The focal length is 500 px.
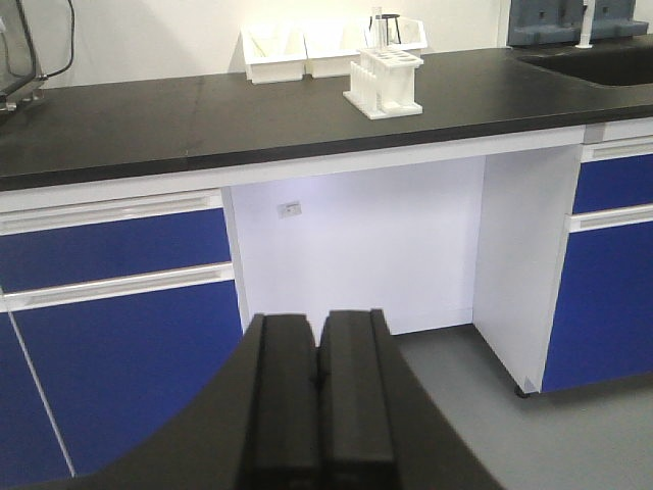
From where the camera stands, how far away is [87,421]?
1.000 m

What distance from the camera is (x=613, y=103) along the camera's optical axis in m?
0.904

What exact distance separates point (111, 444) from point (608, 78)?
61.13 inches

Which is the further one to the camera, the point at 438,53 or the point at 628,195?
the point at 438,53

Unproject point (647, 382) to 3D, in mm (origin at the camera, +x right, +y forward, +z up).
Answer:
(851, 1298, -410)

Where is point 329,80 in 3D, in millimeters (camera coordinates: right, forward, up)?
(32, 1264, 360)

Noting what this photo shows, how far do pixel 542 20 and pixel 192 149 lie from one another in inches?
48.10

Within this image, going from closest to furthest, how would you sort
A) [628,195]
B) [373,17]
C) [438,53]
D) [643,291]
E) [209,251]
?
[209,251] → [628,195] → [643,291] → [373,17] → [438,53]

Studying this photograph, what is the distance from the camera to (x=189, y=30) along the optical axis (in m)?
1.398

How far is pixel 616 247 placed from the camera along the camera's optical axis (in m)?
1.034

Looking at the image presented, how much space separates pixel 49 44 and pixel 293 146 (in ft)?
3.049

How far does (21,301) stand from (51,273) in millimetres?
78

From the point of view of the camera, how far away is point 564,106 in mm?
905

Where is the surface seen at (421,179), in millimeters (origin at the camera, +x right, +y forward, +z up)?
(274, 1304, 114)

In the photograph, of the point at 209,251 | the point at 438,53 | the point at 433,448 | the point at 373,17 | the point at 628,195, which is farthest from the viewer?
the point at 438,53

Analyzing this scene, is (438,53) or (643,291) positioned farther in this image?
(438,53)

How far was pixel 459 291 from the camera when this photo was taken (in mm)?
1480

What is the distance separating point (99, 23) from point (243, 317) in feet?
3.013

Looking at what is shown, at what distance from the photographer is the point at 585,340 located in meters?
1.139

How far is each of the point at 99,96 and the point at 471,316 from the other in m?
1.208

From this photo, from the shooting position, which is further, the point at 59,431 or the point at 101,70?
the point at 101,70

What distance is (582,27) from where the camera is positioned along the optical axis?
56.72 inches

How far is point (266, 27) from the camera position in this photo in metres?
1.428
